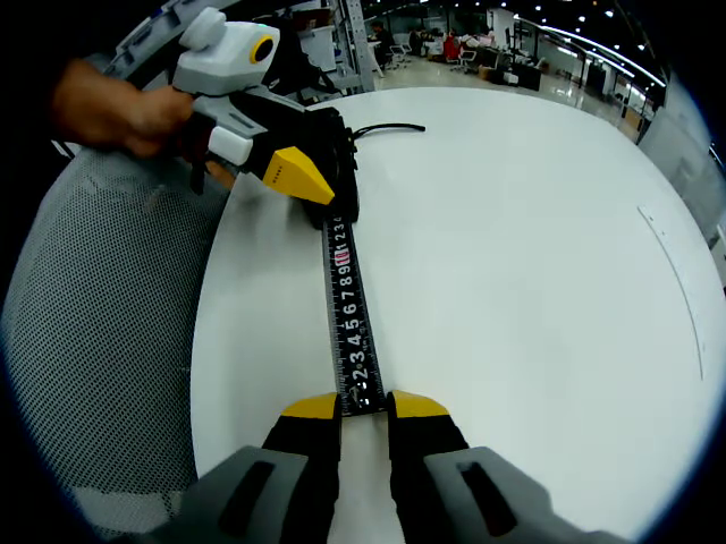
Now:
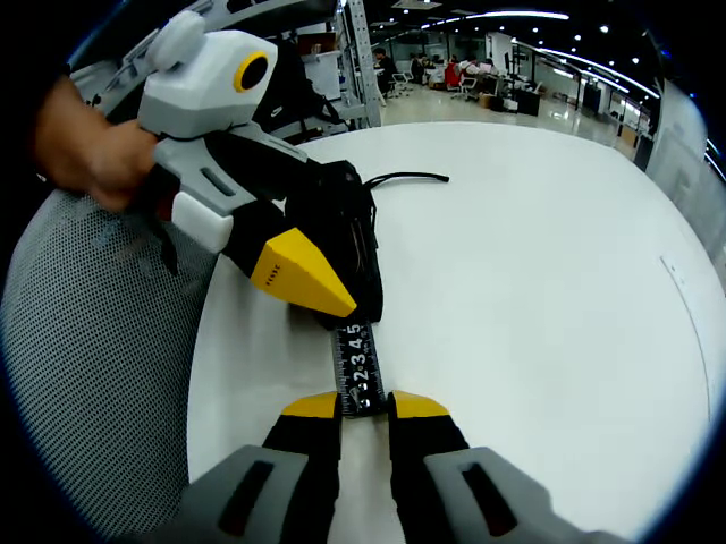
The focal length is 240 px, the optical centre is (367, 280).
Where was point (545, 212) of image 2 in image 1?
[510, 155]
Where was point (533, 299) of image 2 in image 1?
[489, 211]
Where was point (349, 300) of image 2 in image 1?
[329, 191]
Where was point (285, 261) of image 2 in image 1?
[286, 162]
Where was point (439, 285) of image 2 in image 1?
[407, 198]
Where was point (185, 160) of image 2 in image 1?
[217, 108]
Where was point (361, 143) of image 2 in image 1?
[354, 104]
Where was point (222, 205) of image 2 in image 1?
[246, 133]
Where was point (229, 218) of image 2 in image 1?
[250, 140]
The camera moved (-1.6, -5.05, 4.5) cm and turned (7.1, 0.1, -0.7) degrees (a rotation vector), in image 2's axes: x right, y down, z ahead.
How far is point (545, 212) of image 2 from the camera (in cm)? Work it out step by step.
In image 1: (510, 155)
Lens distortion: too large to triangulate
Depth by eye ≈ 20.6 cm
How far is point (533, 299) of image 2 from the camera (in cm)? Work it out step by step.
In image 1: (489, 211)
Lens distortion: too large to triangulate
Depth by eye ≈ 14.8 cm
